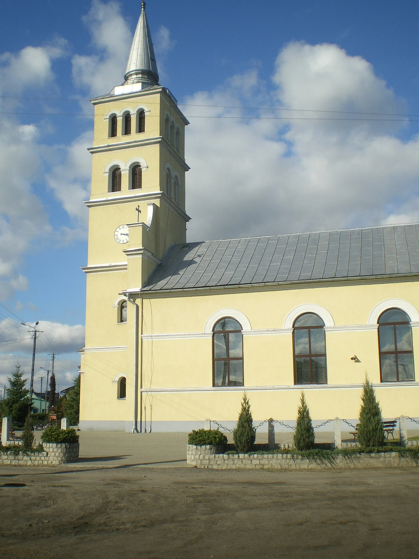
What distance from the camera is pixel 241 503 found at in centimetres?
933

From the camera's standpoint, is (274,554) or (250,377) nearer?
(274,554)

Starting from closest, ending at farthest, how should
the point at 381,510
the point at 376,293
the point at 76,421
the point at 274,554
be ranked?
the point at 274,554
the point at 381,510
the point at 376,293
the point at 76,421

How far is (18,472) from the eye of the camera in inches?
541

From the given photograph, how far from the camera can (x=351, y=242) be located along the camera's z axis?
79.6 ft

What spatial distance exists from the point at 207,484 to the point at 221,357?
36.9 feet

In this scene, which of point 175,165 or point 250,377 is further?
point 175,165

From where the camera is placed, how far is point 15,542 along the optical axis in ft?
24.2

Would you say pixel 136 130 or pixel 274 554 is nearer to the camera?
pixel 274 554

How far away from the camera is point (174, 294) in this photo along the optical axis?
23522mm

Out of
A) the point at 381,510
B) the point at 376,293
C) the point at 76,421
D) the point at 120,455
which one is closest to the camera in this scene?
the point at 381,510

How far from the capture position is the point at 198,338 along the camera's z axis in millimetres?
22746

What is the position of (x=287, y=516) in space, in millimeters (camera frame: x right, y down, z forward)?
(1247, 3813, 8292)

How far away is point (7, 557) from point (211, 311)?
16571mm

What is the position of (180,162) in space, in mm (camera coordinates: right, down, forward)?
(-1682, -6858, 30579)

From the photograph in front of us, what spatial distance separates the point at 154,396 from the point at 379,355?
384 inches

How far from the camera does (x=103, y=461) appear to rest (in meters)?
15.2

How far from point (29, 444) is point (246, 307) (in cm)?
1035

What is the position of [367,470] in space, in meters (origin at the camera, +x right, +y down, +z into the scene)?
(3.89, 4.71, 12.70)

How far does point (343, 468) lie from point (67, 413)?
27.9 meters

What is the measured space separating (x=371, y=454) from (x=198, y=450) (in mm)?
4512

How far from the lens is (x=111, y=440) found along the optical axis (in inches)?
819

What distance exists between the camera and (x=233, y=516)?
841cm
